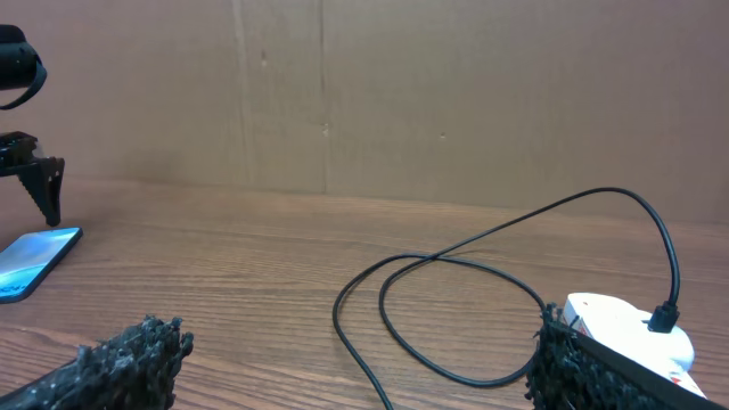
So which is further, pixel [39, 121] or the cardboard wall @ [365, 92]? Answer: pixel [39, 121]
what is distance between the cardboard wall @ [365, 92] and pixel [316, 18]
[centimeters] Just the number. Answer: 13.2
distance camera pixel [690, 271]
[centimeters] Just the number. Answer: 44.7
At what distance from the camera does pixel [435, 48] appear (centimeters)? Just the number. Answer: 54.4
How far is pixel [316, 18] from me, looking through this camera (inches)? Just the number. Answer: 22.0
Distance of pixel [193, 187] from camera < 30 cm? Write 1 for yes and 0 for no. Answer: 0
